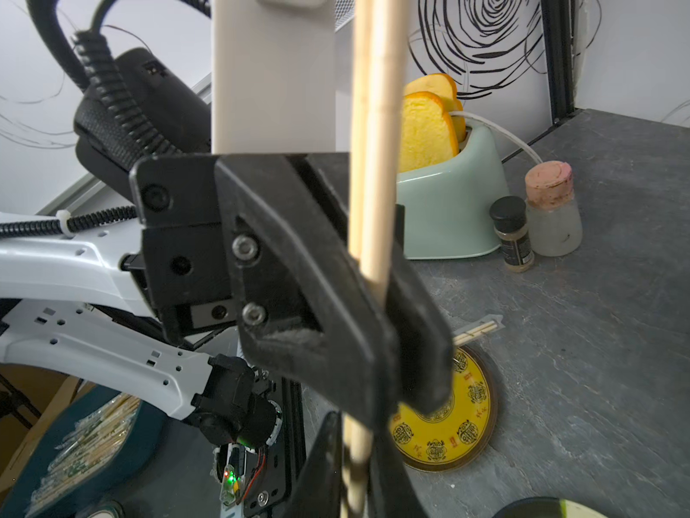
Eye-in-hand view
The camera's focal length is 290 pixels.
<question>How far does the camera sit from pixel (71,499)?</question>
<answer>Depth: 53.2 cm.</answer>
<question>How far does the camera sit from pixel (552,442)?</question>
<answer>Depth: 27.8 cm.</answer>
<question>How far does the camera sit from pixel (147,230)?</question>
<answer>Depth: 9.9 cm.</answer>
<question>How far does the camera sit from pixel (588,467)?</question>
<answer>Depth: 25.5 cm.</answer>
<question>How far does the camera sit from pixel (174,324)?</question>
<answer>Depth: 11.1 cm.</answer>
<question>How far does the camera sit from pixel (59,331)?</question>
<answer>Depth: 29.3 cm.</answer>
